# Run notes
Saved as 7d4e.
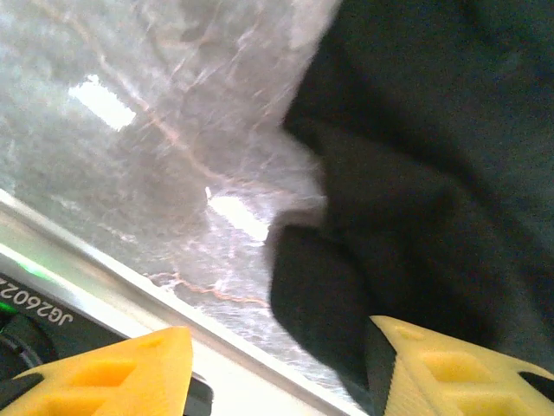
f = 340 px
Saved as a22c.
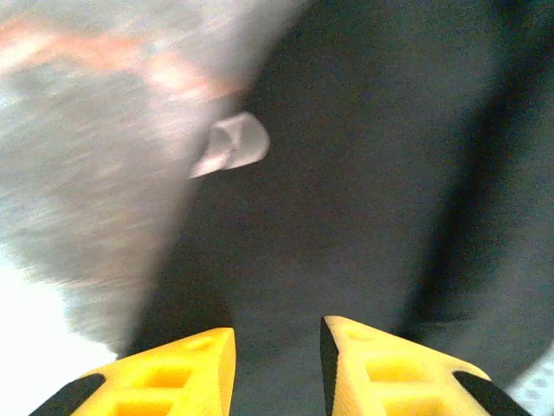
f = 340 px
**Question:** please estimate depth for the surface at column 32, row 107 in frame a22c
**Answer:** 2.5 in

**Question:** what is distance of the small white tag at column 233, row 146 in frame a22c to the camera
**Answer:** 3.4 in

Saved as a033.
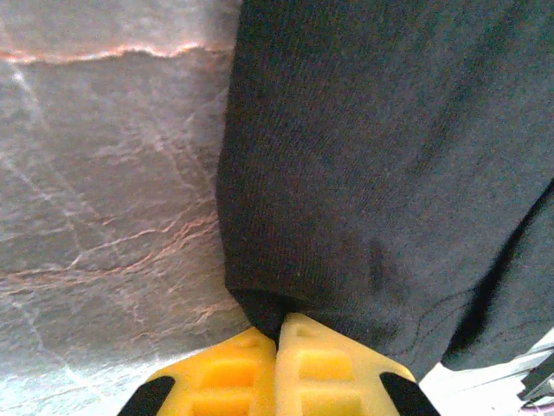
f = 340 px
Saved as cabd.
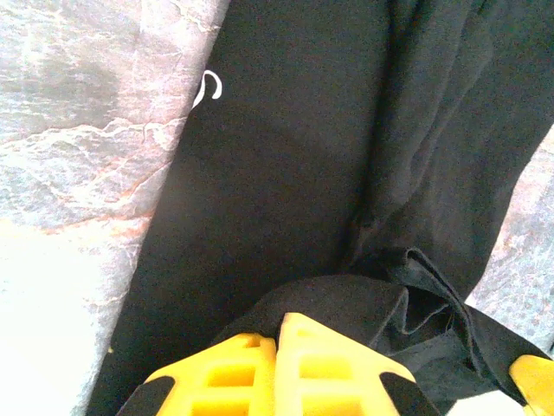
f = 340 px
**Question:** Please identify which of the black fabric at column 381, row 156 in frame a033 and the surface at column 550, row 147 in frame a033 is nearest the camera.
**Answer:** the black fabric at column 381, row 156 in frame a033

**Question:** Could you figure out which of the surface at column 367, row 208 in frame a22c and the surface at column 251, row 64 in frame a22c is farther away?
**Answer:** the surface at column 367, row 208 in frame a22c

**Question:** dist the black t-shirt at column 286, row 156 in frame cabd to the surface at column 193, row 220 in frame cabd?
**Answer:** 2.1 in

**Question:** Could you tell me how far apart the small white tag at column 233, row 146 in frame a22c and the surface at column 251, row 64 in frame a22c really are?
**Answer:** 0.8 in

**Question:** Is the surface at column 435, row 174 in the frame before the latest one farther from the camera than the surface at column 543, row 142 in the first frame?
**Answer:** no

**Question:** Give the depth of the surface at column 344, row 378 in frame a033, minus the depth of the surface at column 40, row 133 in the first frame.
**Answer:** -1.2 in

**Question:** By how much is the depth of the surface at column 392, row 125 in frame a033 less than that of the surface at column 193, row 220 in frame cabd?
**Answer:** 3.0 in

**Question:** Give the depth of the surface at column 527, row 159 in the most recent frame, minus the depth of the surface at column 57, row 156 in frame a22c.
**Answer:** 6.7 in

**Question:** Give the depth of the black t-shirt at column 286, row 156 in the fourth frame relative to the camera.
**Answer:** 6.4 in

